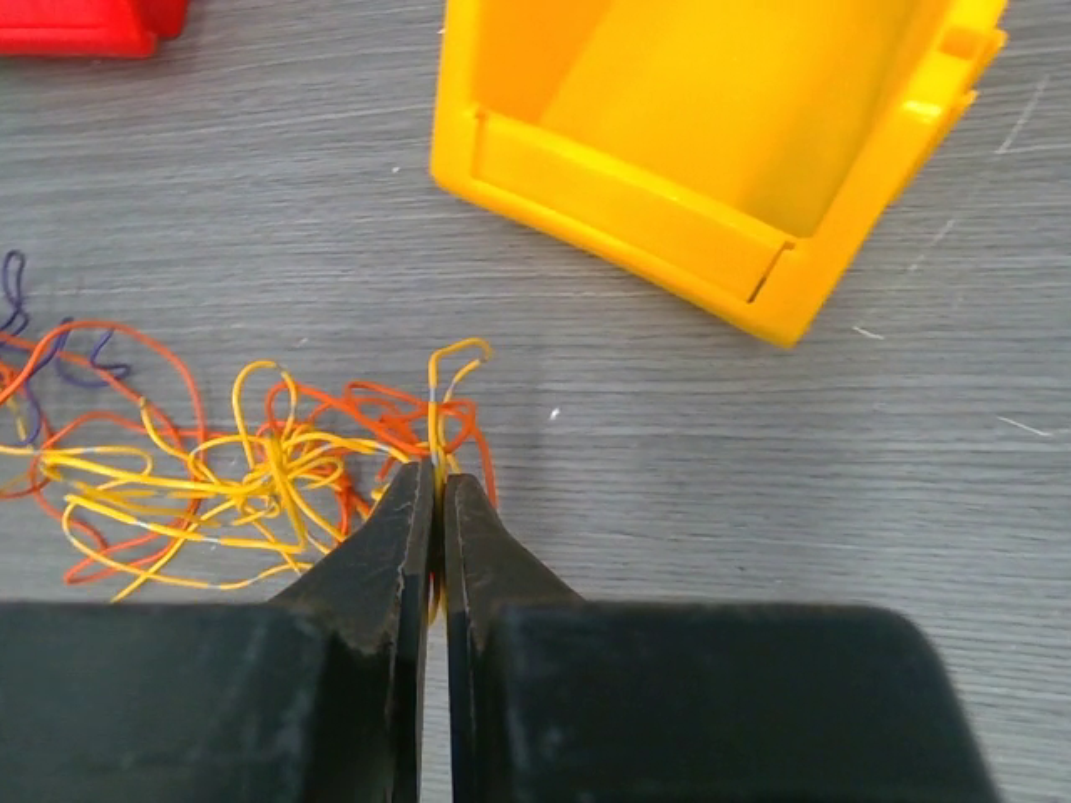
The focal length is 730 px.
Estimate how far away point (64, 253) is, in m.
0.29
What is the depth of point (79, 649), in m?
0.03
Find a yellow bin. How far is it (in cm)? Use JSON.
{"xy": [702, 134], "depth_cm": 23.7}
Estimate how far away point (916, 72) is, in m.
0.15
